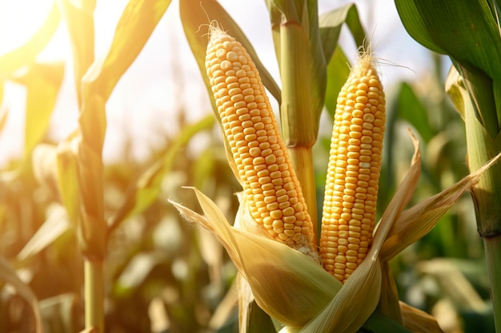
the corn cob at (354,172) real width ... 1.6 in.
depth reading for the corn leaf at (268,271) ... 24.0 in.
deeper of the corn cob at (354,172) and the green leaf at (155,175) ... The green leaf.
